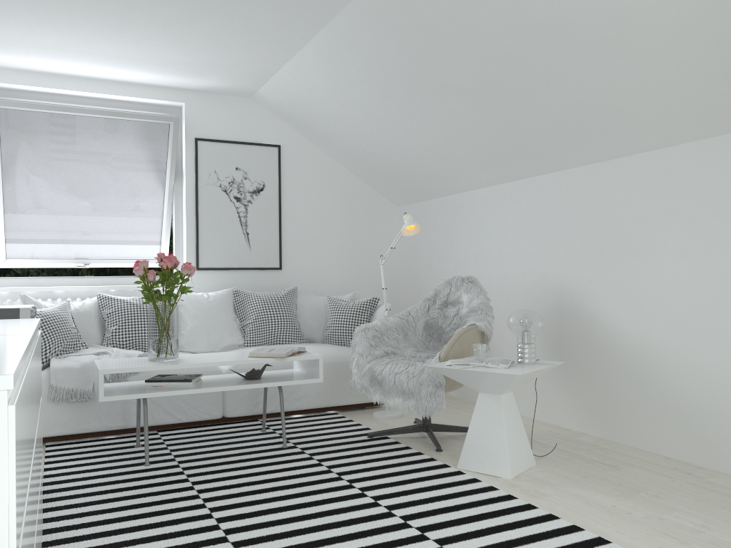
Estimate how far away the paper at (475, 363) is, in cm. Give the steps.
Opposite edges: (444, 362), (514, 363)
Real size ≈ 34.9 cm
Size in pixels = √((514 − 444)² + (363 − 362)²) = 70 px
Focal length ≈ 630 px
Depth = focal length × real size / size in pixels = 630 × 34.9 / 70 = 314.1 cm
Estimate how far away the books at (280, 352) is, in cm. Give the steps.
Opposite edges: (249, 352), (305, 352)
Real size ≈ 32.5 cm
Size in pixels = 305 − 249 = 56 px
Depth = focal length × real size / size in pixels = 630 × 32.5 / 56 = 365.6 cm
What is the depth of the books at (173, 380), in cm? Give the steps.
Opposite edges: (145, 379), (201, 379)
Real size ≈ 31.2 cm
Size in pixels = 201 − 145 = 56 px
Depth = focal length × real size / size in pixels = 630 × 31.2 / 56 = 351.0 cm
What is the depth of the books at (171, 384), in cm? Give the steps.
Opposite edges: (146, 384), (201, 380)
Real size ≈ 30.7 cm
Size in pixels = √((201 − 146)² + (384 − 380)²) = 55 px
Depth = focal length × real size / size in pixels = 630 × 30.7 / 55 = 351.7 cm
